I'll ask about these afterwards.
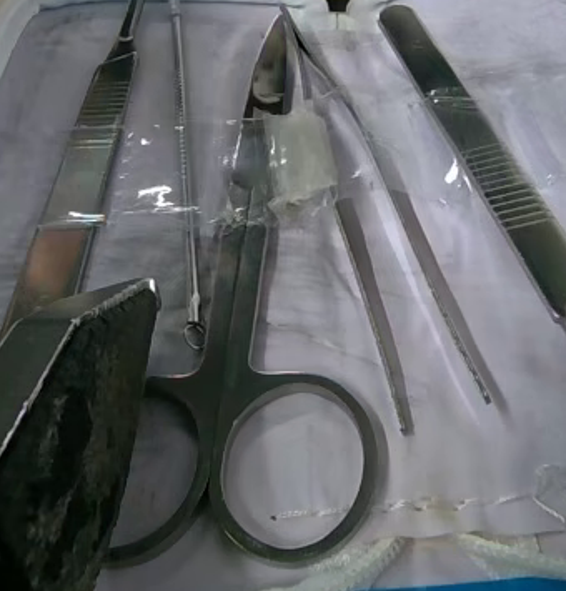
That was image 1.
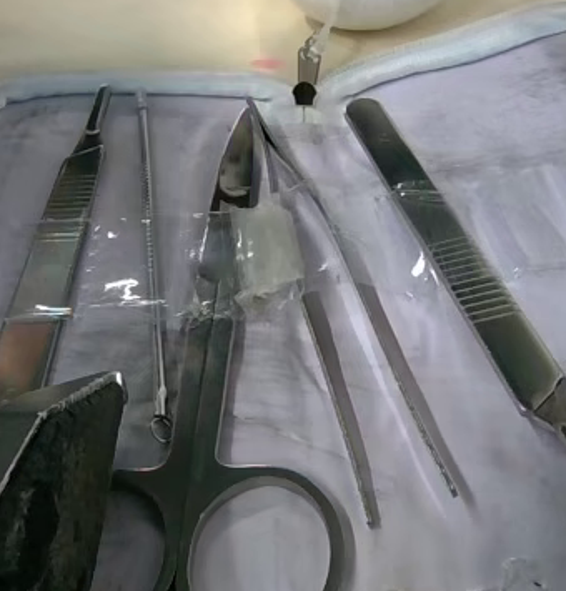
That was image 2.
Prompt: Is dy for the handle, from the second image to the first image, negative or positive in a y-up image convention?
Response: Positive.

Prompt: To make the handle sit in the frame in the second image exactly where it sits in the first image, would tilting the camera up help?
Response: No.

